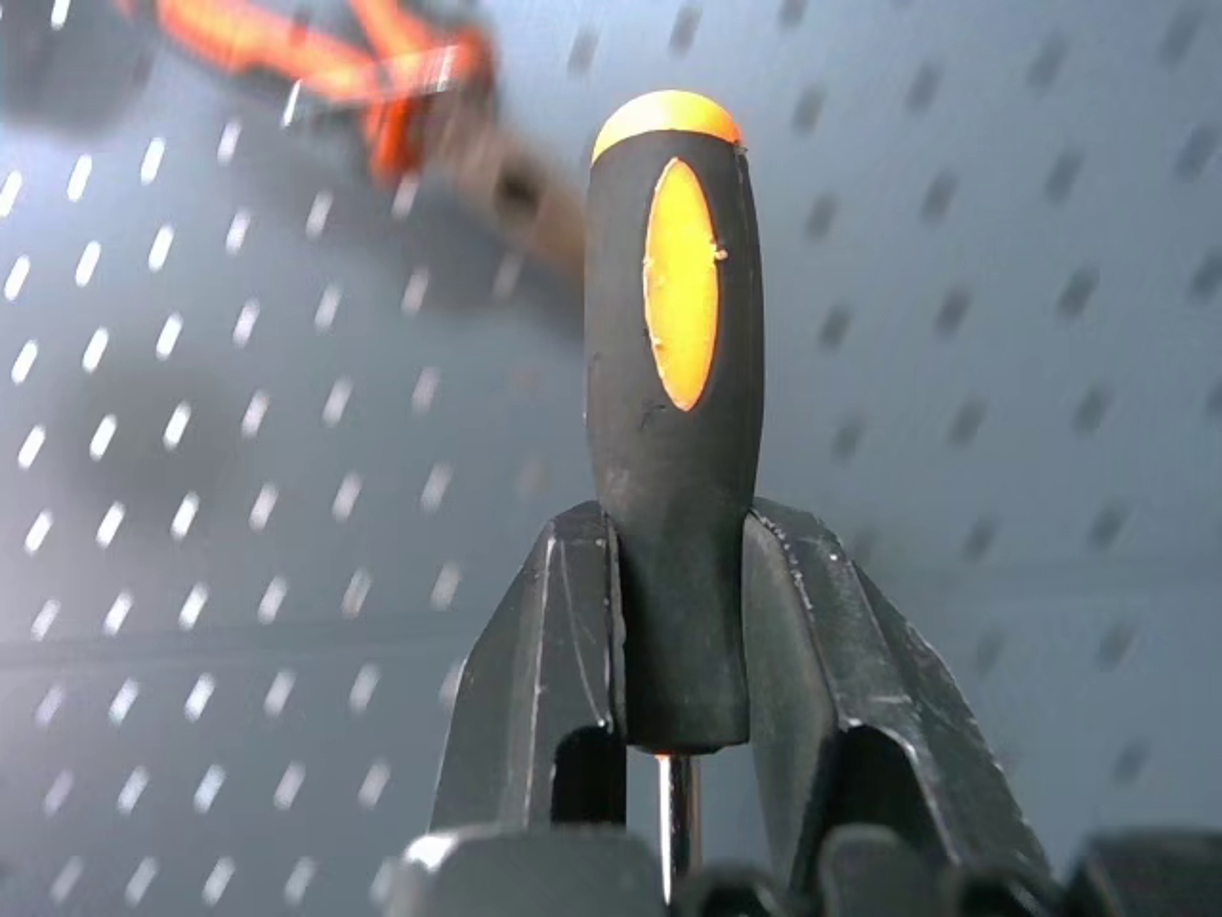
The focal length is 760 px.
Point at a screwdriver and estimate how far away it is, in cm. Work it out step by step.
Position in the image: (665, 363)
Edge pixels: (596, 489), (753, 489)
Size in pixels = 753 - 596 = 157 px
Real size ≈ 1.9 cm
Distance = focal length × real size / size in pixels = 760 × 1.9 / 157 = 9.2 cm
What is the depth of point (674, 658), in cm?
8.6
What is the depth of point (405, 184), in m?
0.18
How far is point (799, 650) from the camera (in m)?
0.07
